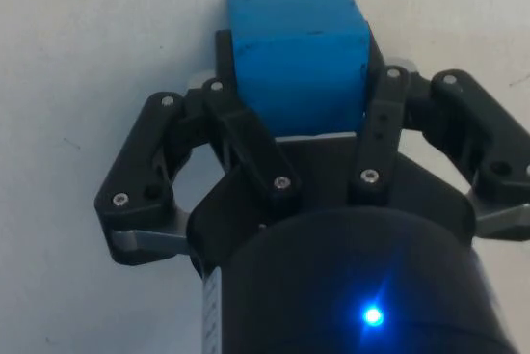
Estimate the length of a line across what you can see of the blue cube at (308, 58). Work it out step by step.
Real size ≈ 4.5 cm
Endpoints: (234, 66), (369, 53)
Size in pixels = √((369 − 234)² + (66 − 53)²) = 136 px
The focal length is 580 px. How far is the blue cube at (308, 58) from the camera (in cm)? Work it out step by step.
Depth = focal length × real size / size in pixels = 580 × 4.5 / 136 = 19.2 cm
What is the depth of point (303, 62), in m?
0.197
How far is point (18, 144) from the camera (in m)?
0.293
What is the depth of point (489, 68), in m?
0.282
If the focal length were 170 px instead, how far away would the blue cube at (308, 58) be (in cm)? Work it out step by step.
Depth = focal length × real size / size in pixels = 170 × 4.5 / 136 = 5.6 cm
